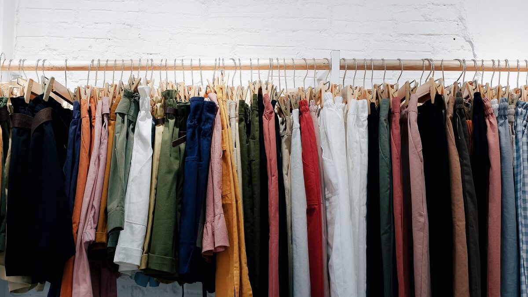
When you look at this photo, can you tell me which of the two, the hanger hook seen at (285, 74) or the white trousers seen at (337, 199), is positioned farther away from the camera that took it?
The hanger hook.
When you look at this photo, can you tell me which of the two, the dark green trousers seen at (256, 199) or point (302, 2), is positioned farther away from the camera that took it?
Point (302, 2).
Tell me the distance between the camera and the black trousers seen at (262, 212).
Around 1.48 metres.
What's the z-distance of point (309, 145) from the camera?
Around 1.49 metres.
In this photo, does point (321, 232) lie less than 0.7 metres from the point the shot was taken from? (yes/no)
No.
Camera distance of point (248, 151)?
Around 1.53 metres.
